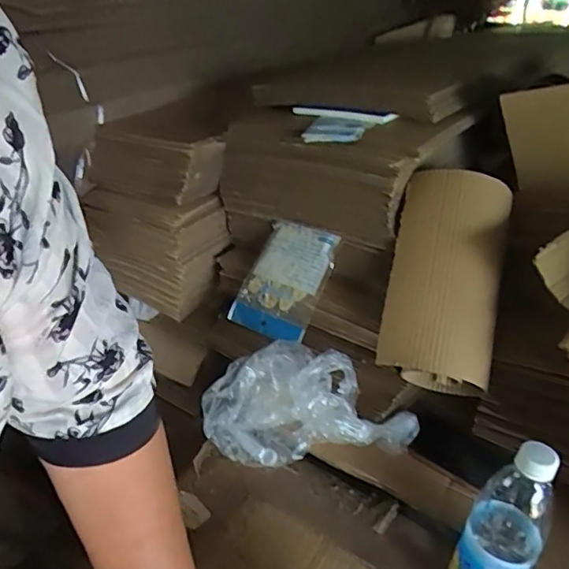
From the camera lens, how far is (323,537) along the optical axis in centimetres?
61.1

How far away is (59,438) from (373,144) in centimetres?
53.5

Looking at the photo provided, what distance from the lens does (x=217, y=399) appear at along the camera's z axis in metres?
0.69

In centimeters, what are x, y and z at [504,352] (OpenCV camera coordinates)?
(27.6, 8.5, 65.6)

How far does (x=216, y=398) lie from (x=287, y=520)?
17.4 cm

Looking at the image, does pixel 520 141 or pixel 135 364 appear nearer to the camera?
pixel 135 364

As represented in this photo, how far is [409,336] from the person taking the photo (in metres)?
0.62

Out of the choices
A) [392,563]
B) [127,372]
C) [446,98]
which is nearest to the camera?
[127,372]

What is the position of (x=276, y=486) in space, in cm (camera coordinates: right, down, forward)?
(-1.1, 25.8, 67.0)

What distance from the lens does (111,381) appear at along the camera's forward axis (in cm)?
37.5

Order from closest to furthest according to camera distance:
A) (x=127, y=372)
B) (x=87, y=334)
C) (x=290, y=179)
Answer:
1. (x=87, y=334)
2. (x=127, y=372)
3. (x=290, y=179)

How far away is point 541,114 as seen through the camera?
0.75m

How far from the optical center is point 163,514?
15.96 inches

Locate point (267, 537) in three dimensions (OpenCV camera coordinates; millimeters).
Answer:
(-20, 295, 610)

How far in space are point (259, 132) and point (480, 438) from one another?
573 mm

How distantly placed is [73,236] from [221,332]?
0.56 meters

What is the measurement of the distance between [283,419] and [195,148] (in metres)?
0.47

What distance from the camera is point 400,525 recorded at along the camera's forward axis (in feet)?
2.10

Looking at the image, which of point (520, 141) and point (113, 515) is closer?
point (113, 515)

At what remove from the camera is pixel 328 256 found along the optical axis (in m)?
0.76

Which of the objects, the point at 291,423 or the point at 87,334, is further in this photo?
the point at 291,423

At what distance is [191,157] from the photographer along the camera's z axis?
0.87 meters

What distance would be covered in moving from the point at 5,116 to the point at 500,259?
60.4cm
